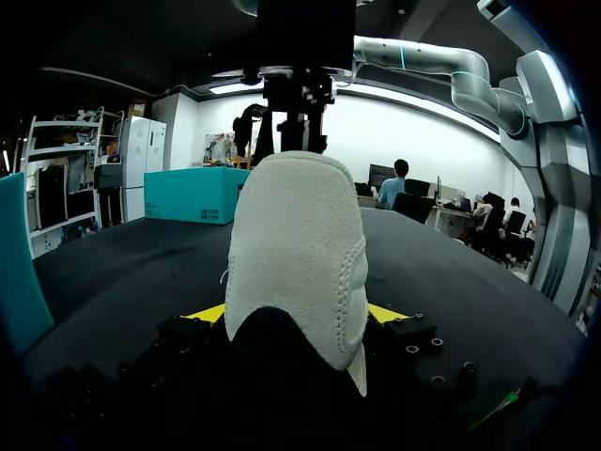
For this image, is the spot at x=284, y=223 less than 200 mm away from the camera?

Yes

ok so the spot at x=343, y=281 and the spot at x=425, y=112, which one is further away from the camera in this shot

The spot at x=425, y=112

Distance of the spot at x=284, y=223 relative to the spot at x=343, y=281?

31 mm

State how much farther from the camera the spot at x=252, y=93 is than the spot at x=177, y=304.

2818 mm

